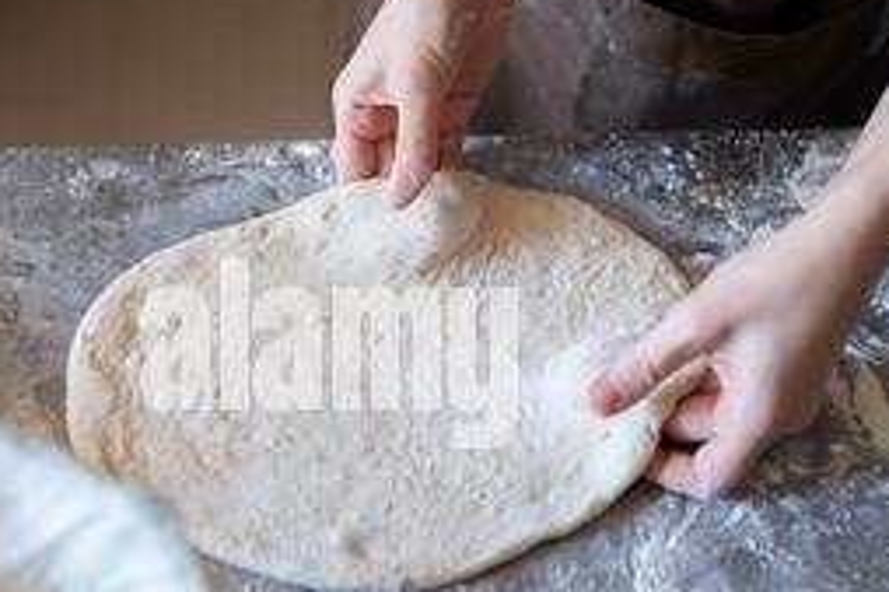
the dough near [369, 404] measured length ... 32 cm
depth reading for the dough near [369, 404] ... 117 cm
